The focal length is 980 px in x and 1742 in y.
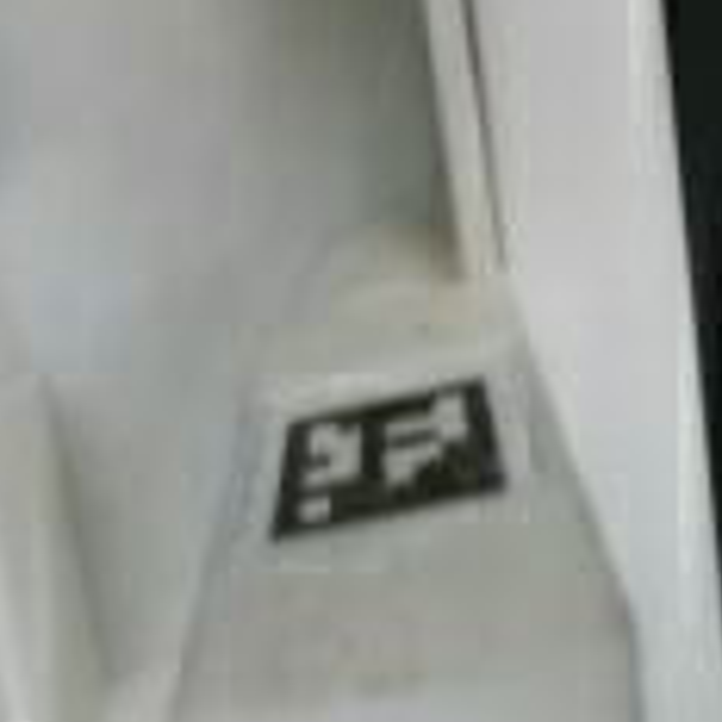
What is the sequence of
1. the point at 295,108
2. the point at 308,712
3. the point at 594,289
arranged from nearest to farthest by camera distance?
1. the point at 308,712
2. the point at 594,289
3. the point at 295,108

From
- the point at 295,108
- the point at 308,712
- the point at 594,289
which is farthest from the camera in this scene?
the point at 295,108

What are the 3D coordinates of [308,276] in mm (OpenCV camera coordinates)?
(-8, -7, 146)

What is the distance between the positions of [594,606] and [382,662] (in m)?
0.01

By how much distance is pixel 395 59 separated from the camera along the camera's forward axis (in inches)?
5.54

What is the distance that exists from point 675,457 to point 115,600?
3.39 inches

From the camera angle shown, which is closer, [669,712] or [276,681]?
[276,681]

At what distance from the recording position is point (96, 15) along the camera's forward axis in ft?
0.46

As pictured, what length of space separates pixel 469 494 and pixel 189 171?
0.08 metres

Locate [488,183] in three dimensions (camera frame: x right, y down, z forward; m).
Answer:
(0.015, -0.012, 0.118)

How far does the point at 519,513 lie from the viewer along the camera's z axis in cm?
7.6

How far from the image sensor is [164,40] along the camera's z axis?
0.14 meters

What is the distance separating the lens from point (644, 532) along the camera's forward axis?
0.398ft

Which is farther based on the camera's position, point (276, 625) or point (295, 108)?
point (295, 108)

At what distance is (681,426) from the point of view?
0.12m

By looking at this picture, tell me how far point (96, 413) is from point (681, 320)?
0.09m

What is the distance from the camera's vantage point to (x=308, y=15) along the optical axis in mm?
140

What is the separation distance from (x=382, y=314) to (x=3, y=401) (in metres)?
0.06

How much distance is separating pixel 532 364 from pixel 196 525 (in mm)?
71

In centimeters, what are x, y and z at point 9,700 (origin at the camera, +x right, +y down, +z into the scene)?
(-4.6, 2.5, 12.8)

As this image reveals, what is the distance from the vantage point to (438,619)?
0.07 m

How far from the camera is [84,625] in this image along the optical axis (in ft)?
0.50

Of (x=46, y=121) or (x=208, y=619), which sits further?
(x=46, y=121)
